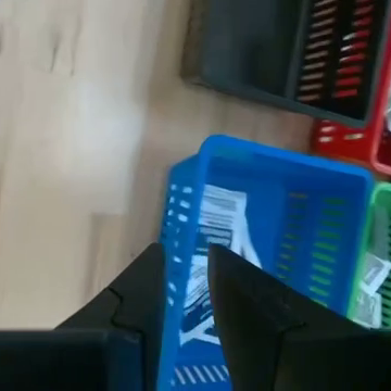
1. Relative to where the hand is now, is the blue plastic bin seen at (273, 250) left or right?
Right.
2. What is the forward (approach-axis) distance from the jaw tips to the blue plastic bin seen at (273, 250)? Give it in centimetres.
12.0 cm.
